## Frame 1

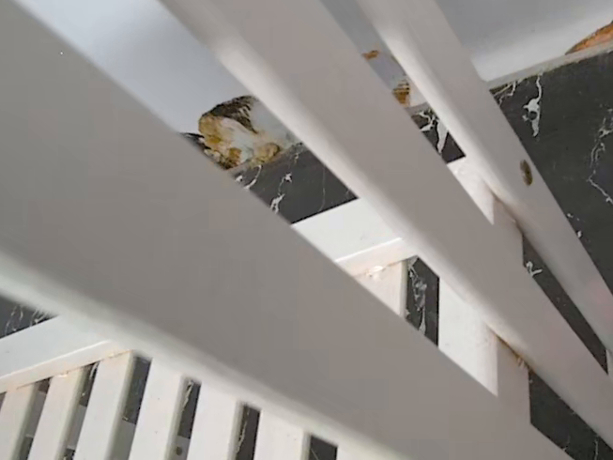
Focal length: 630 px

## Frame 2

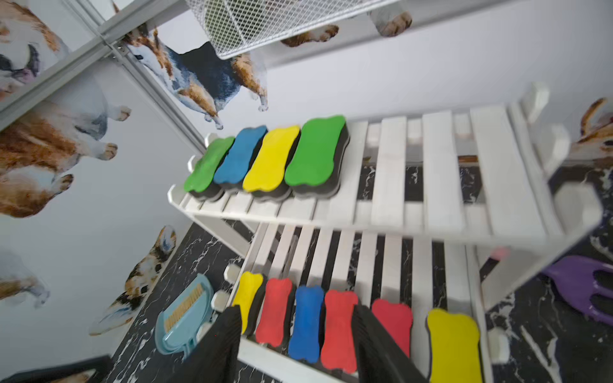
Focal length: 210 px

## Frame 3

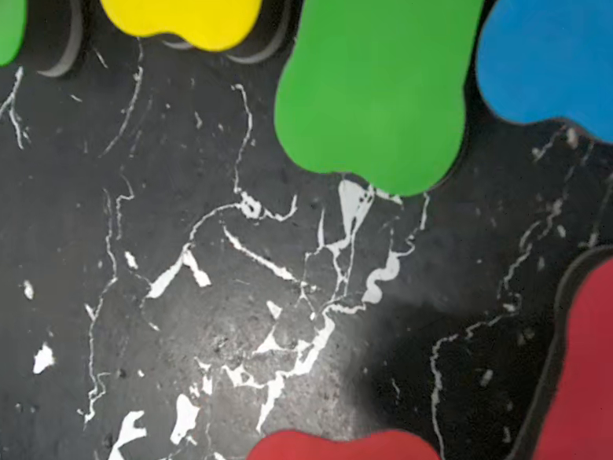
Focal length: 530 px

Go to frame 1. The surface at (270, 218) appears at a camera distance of three inches.
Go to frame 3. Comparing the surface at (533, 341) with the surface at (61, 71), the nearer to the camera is the surface at (533, 341).
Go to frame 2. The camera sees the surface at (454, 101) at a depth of fifteen inches.
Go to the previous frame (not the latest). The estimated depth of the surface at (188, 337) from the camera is seventeen inches.
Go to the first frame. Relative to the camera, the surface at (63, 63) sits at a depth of three inches.
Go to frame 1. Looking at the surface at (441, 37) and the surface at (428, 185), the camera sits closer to the surface at (428, 185).
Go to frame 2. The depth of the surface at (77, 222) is nineteen inches.
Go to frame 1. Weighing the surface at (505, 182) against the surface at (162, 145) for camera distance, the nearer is the surface at (162, 145).
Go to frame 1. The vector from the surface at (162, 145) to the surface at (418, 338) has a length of two inches.
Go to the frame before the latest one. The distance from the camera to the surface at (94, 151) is twenty inches.
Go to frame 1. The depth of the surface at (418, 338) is four inches.
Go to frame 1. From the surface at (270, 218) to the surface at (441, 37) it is three inches.
